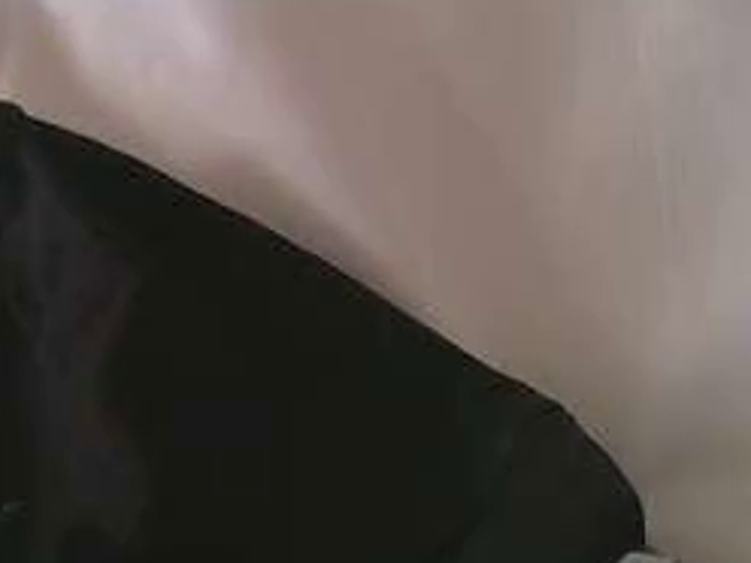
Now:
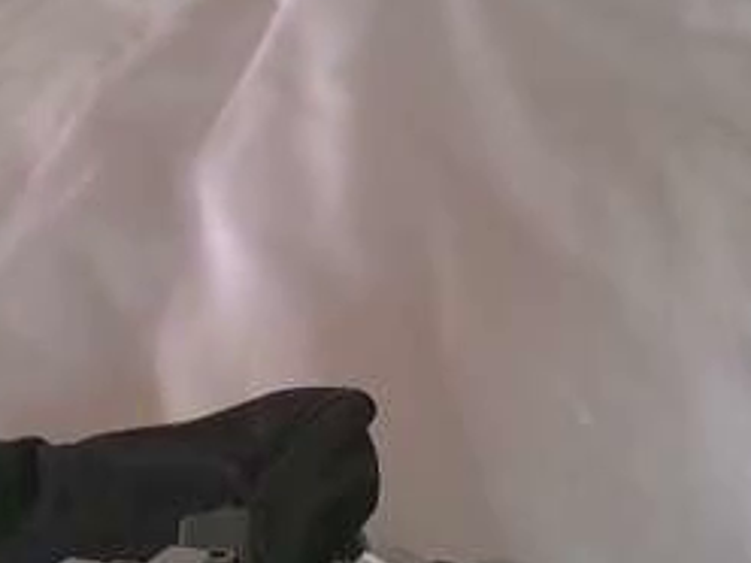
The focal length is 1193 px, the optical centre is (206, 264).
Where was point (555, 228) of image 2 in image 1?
out of view
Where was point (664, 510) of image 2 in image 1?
out of view
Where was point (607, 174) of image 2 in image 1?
out of view
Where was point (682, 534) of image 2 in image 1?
[565, 12]
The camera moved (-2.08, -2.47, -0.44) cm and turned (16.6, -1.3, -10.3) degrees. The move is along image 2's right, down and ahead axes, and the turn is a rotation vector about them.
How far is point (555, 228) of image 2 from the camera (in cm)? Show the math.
Same point in image 1: out of view, so can't triangulate
Depth by eye: about 37.2 cm
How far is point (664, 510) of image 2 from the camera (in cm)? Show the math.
Same point in image 1: out of view, so can't triangulate
Depth by eye: about 27.7 cm
